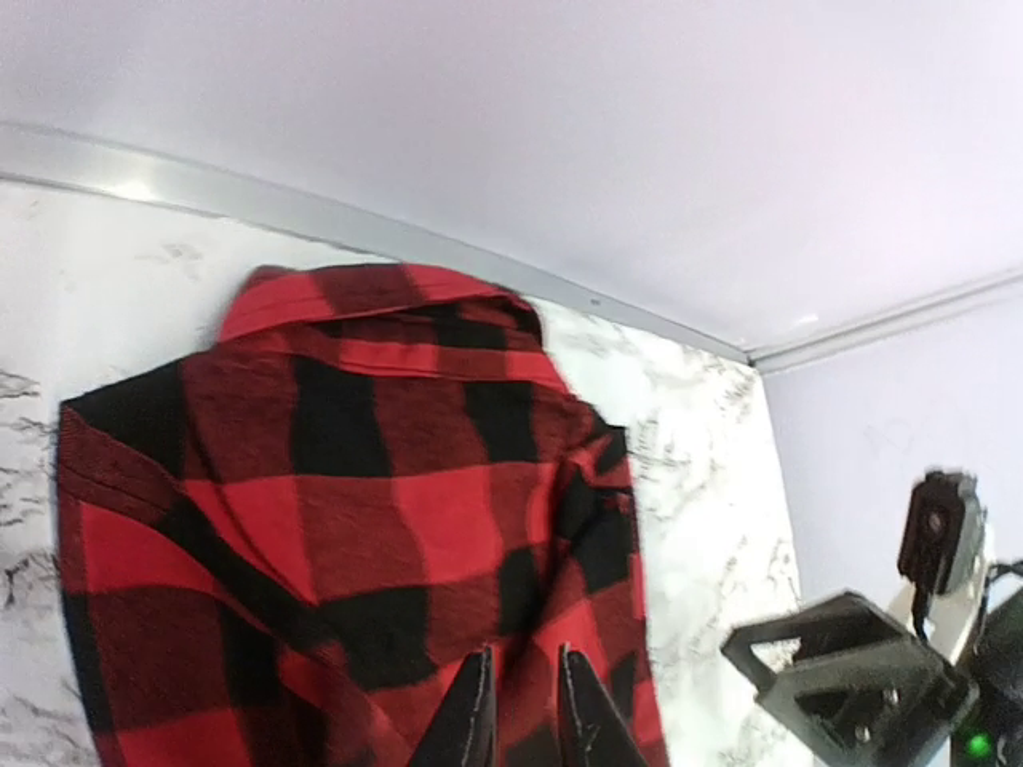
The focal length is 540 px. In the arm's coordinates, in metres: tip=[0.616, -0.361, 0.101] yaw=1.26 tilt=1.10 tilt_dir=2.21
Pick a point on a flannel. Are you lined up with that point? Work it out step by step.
Flannel: pixel (354, 496)
Where the gripper would land, going straight down: (330, 643)
Gap right in the image ≈ 0.007 m
Gap up in the image ≈ 0.046 m
Image right, in the arm's axes = (cos(yaw), sin(yaw)) = (cos(1.26), sin(1.26)) = (0.306, 0.952)
Image up, in the arm's axes = (-sin(yaw), cos(yaw)) = (-0.952, 0.306)
Move = gap right * image right + gap up * image up = 0.007 * (0.306, 0.952) + 0.046 * (-0.952, 0.306) = (-0.042, 0.021) m
New position = tip + move = (0.616, -0.361) + (-0.042, 0.021) = (0.574, -0.340) m
Length of the move = sqrt((-0.042)^2 + 0.021^2) = 0.047 m
Lined up (within 0.02 m)? 0.047 >= 0.02, so no
